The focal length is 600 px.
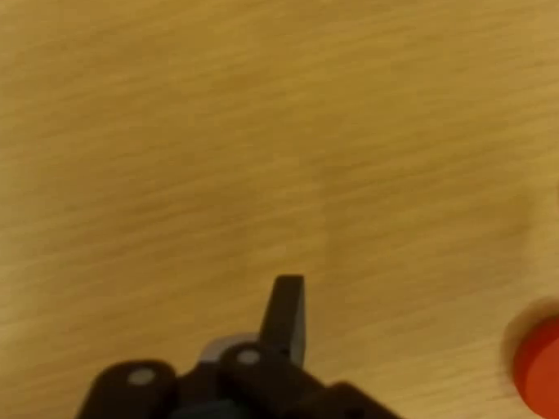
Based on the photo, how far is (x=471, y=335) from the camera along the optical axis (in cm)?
18.9

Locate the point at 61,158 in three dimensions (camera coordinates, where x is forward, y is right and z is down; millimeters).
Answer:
(169, -58, -14)

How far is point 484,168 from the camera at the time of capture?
0.555 feet

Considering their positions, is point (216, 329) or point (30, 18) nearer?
point (30, 18)

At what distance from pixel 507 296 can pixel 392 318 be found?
0.037 meters

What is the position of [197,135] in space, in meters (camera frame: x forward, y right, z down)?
(0.167, -0.022, -0.020)

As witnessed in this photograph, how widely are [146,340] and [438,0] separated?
0.130 meters

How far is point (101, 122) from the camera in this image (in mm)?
165

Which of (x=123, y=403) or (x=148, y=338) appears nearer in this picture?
(x=123, y=403)

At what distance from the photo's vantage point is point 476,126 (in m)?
0.165

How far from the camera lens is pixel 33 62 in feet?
0.526

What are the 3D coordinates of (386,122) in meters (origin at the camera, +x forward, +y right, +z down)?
(0.165, 0.030, -0.024)

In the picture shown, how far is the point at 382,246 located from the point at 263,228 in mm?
36

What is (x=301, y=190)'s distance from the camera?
172 millimetres

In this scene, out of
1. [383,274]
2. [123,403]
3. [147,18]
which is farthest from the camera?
[383,274]

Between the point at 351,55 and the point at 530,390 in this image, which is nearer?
the point at 351,55

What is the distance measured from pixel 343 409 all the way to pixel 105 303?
112mm

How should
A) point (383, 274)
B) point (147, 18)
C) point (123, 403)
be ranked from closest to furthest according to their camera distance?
1. point (123, 403)
2. point (147, 18)
3. point (383, 274)

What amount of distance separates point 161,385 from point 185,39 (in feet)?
0.293

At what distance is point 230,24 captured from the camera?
0.156m

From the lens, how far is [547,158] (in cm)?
16.8

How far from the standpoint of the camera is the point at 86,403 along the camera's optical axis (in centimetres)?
10.5

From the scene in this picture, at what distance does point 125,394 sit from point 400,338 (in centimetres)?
10.6
